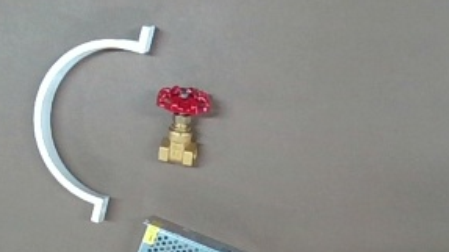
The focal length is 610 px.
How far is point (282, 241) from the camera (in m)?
0.618
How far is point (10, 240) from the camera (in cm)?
64.3
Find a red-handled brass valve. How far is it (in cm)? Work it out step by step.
Position in the image: (182, 100)
Edges: (183, 88), (183, 165)
Apparent span = 165 − 88 = 77 px
Real span ≈ 7.4 cm
Distance from the camera = focal length × real span / apparent span = 610 × 7.4 / 77 = 58.6 cm
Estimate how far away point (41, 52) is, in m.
0.605
